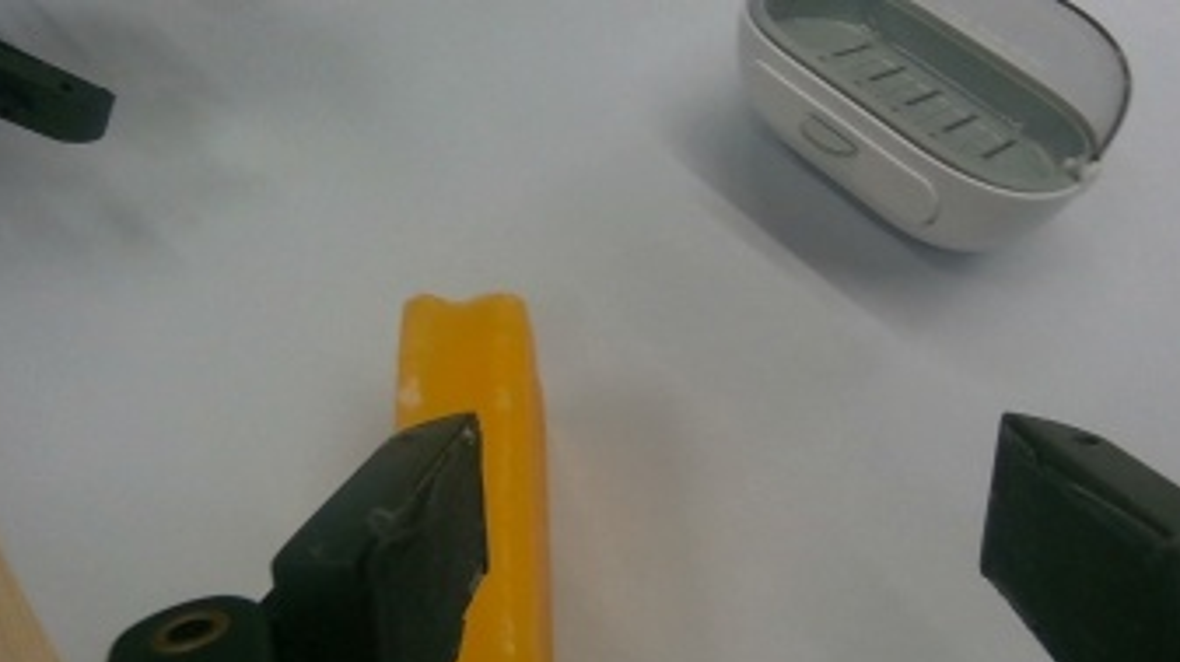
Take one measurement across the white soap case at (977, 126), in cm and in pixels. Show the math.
Physical size ≈ 10.9 cm
Opposite edges: (772, 126), (1115, 126)
Size in pixels = 1115 - 772 = 343 px
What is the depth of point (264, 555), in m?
0.21
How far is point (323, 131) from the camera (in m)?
0.29
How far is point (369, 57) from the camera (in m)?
0.31
